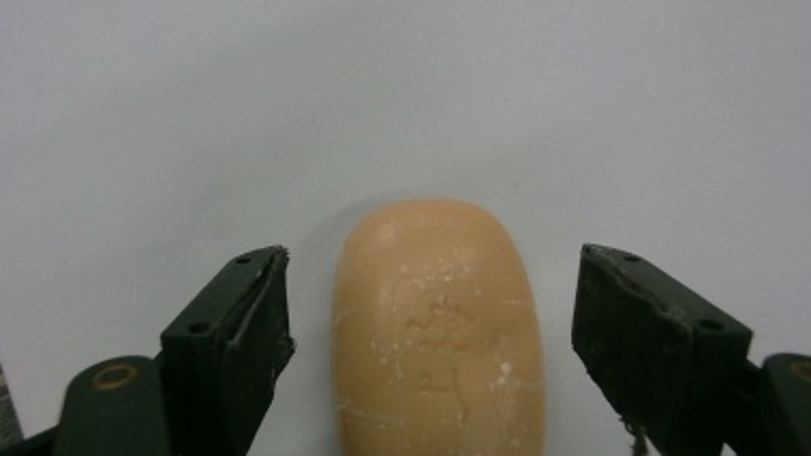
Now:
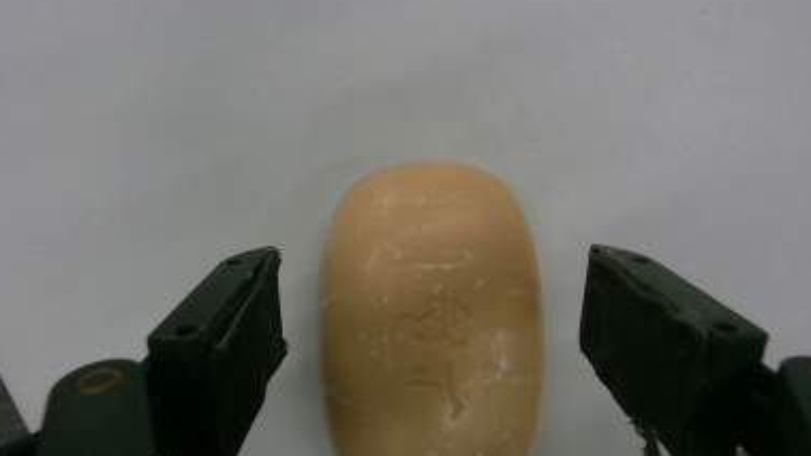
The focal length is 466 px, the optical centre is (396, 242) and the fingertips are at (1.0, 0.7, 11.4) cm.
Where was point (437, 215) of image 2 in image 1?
[436, 234]
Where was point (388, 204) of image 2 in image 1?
[393, 227]
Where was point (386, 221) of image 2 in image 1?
[391, 241]
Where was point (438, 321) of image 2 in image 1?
[442, 327]
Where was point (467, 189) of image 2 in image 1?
[461, 215]
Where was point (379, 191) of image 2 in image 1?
[385, 219]
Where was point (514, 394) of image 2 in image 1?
[519, 399]
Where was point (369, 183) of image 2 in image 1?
[374, 216]
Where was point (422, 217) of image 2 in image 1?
[423, 236]
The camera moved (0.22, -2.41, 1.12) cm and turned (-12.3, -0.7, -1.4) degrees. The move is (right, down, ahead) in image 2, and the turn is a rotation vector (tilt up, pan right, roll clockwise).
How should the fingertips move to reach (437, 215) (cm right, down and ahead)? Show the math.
Match in image 1: (436, 234)
Lens distortion: small
With the camera's turn undone = (436, 234) rotated by (12.3, 0.7, 1.4) degrees = (444, 133)
Shift in y = 133 - 215 = -82 px
Pixels from centre = 133 - 242 = -109 px
Depth = (focal length * move down - pixels from centre * move ahead) / shift = (466 * (-2.41) - (-109) * 1.12) / (-82) = (-1123.06 - (-122.08)) / (-82) = -1000.98 / (-82) = 12.2 cm
Right of the camera = (x - centre x) * depth / focal length = (437 - 396) * 12.2 / 466 = 1.1 cm
Down from the camera = (y - centre y) * depth / focal length = (215 - 242) * 12.2 / 466 = -0.7 cm
Offset = (right, down, depth) - fingertips = (1.1, -0.7, 12.2) - (1.0, 0.7, 11.4) = (0.1, -1.4, 0.8) cm
Would closing now pinch that exact spot? maybe
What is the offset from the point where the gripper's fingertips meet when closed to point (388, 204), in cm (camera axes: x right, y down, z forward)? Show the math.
Match in image 1: (393, 227)
Lens distortion: small
With the camera's turn undone = (393, 227) rotated by (12.3, 0.7, 1.4) degrees = (400, 125)
Shift in y = 125 - 204 = -79 px
Pixels from centre = 125 - 242 = -117 px
Depth = (focal length * move down - pixels from centre * move ahead) / shift = (466 * (-2.41) - (-117) * 1.12) / (-79) = (-1123.06 - (-131.04)) / (-79) = -992.02 / (-79) = 12.6 cm
Right of the camera = (x - centre x) * depth / focal length = (388 - 396) * 12.6 / 466 = -0.2 cm
Down from the camera = (y - centre y) * depth / focal length = (204 - 242) * 12.6 / 466 = -1.0 cm
Offset = (right, down, depth) - fingertips = (-0.2, -1.0, 12.6) - (1.0, 0.7, 11.4) = (-1.2, -1.7, 1.2) cm
Would closing now pinch that exact spot? no
